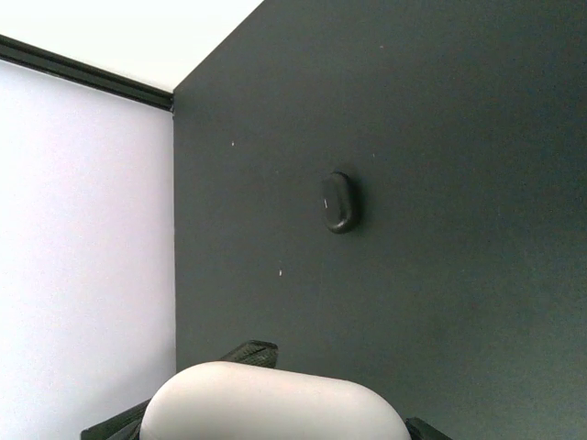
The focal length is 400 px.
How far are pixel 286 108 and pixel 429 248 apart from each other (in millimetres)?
271

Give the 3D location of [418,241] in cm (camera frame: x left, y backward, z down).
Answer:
(-11.3, -36.8, 2.0)

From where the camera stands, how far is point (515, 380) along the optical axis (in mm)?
300

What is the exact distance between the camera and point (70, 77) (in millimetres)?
709

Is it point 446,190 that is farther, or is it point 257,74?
point 257,74

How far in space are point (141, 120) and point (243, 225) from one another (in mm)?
408

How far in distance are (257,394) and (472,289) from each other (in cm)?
27.8

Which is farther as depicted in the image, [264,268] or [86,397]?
[86,397]

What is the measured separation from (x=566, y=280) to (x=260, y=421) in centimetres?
27.4

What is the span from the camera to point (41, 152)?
65.7 centimetres

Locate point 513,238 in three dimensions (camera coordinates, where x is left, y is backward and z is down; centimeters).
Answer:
(-16.7, -31.2, 1.4)

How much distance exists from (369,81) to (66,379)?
62.0cm

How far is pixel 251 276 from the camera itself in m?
0.538

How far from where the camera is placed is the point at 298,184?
0.491 meters

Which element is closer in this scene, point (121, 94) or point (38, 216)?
point (38, 216)

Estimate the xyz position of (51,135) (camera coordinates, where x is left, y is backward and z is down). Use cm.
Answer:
(42.8, -67.5, -15.0)

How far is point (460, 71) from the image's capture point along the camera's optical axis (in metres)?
0.357

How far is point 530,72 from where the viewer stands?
317 mm

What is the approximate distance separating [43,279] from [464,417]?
2.020 ft

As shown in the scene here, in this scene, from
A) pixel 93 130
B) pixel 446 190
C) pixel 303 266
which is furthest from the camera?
pixel 93 130

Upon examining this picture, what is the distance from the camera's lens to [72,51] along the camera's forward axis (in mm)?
686

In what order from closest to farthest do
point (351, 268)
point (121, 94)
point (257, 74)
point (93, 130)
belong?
point (351, 268), point (257, 74), point (93, 130), point (121, 94)

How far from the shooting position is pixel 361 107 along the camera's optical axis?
43.3 cm
